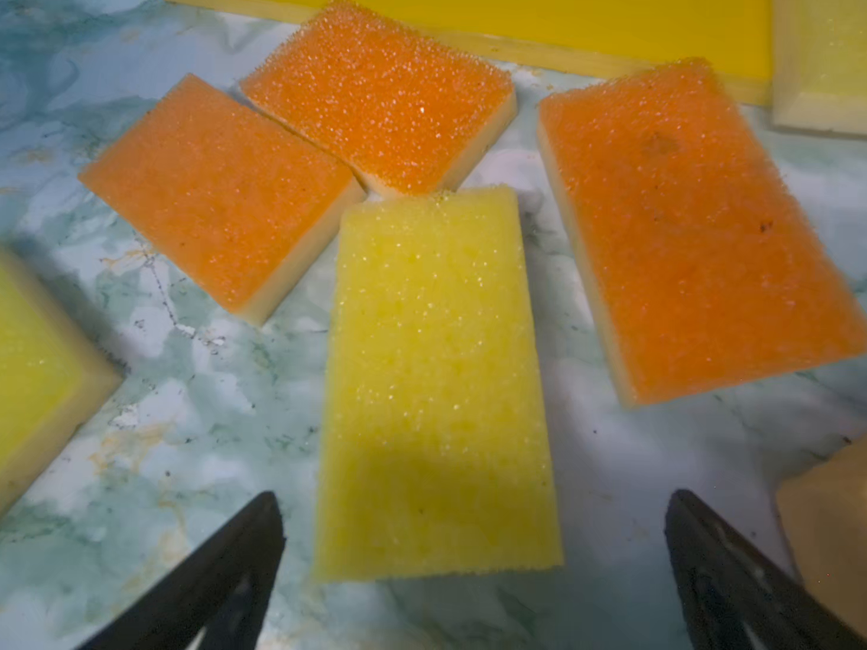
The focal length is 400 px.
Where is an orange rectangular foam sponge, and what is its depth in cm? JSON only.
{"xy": [719, 296], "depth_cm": 12.4}
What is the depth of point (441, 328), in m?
0.133
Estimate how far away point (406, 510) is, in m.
0.113
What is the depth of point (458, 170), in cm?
17.1
